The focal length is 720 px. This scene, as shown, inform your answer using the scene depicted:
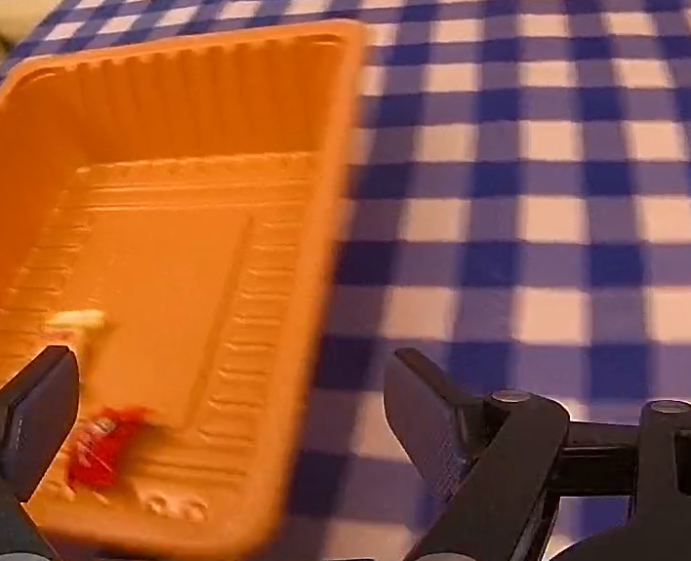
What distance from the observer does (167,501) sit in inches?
10.44

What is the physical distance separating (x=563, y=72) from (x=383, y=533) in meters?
0.27

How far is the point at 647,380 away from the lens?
264 mm

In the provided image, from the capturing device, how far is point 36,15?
1125 millimetres

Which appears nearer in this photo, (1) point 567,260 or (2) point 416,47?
(1) point 567,260

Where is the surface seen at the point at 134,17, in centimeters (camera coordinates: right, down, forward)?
(-17.0, -21.4, 55.1)

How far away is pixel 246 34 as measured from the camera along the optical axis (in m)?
0.37

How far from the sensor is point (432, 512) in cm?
24.8

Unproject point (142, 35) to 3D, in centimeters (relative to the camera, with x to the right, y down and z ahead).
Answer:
(-15.4, -18.8, 52.4)

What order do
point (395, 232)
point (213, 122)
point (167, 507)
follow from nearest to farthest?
1. point (167, 507)
2. point (395, 232)
3. point (213, 122)

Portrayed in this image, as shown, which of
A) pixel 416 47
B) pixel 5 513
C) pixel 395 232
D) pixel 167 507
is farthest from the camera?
pixel 416 47

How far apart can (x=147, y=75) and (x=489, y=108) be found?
0.617 feet

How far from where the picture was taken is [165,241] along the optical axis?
0.36 meters

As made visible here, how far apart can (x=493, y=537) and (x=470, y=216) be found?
0.28 m

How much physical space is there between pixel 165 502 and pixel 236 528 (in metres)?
0.09

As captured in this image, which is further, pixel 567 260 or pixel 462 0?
pixel 462 0

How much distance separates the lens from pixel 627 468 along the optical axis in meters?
0.09

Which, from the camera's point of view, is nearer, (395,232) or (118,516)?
(118,516)

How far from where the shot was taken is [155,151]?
406mm

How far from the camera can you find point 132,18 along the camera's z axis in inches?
21.76

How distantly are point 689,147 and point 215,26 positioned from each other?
34.4cm

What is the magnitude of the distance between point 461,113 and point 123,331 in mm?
210

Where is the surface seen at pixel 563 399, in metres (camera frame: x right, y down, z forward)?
(0.083, 0.046, 0.268)
